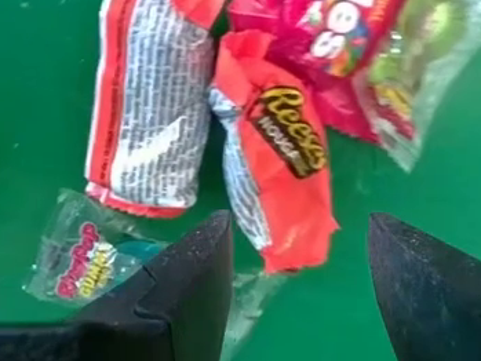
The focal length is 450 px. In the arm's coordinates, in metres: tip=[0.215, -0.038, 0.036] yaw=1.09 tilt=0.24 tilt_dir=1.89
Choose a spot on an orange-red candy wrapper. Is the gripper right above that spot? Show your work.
Orange-red candy wrapper: at (277, 177)
Spot straight below the gripper: (281, 202)
Offset right in the picture ≈ -0.001 m
Offset up in the picture ≈ 0.008 m
Picture right, in the arm's axes = (cos(yaw), sin(yaw)) = (cos(1.09), sin(1.09)) = (0.462, 0.887)
Picture up, in the arm's axes = (-sin(yaw), cos(yaw)) = (-0.887, 0.462)
Move = offset right * picture right + offset up * picture up = -0.001 * (0.462, 0.887) + 0.008 * (-0.887, 0.462) = (-0.008, 0.003) m
New position = tip + move = (0.215, -0.038) + (-0.008, 0.003) = (0.207, -0.035) m
Distance to move = sqrt((-0.008)^2 + 0.003^2) = 0.009 m
Lined up (within 0.02 m)? 0.009 < 0.02, so yes
